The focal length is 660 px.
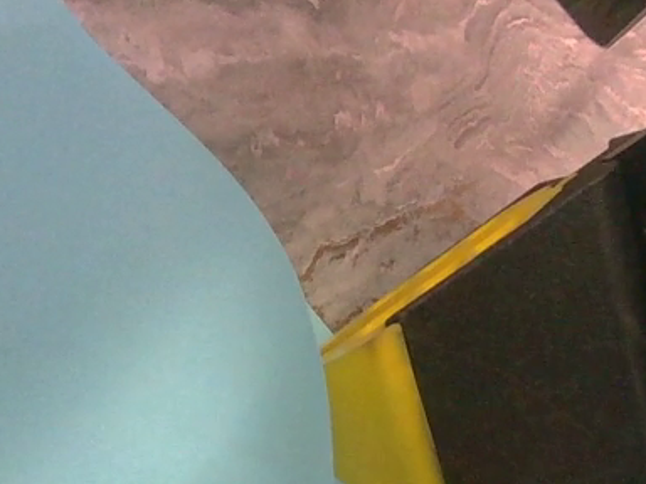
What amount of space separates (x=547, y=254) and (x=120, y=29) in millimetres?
97

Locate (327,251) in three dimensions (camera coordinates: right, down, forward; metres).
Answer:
(0.001, 0.002, 0.155)

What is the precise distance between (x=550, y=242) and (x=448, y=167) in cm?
9.2

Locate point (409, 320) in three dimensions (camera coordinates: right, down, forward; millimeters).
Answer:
(12, 11, 95)

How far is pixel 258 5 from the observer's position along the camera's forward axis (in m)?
0.155

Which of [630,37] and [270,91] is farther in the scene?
[630,37]

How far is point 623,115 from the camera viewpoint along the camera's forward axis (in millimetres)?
220

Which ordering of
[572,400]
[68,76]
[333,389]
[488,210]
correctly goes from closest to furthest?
[572,400], [333,389], [68,76], [488,210]

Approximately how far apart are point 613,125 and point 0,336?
0.189 meters

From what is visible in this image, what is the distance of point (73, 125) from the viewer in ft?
0.423

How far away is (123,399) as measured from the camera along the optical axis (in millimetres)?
125

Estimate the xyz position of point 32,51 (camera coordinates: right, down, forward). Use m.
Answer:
(-0.055, -0.036, 0.127)

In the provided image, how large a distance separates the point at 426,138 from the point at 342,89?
2.7cm

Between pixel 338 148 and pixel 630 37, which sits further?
pixel 630 37

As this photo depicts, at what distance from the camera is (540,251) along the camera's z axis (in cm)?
8.8

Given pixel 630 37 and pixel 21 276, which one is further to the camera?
pixel 630 37

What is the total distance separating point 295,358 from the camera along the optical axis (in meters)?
0.145

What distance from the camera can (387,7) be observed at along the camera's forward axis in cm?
17.4

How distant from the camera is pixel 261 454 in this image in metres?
0.137

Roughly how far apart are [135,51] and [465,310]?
89mm

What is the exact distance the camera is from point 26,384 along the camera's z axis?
0.384ft

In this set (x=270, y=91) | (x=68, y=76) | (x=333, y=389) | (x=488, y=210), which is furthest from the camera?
(x=488, y=210)

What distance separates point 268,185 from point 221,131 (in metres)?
0.015
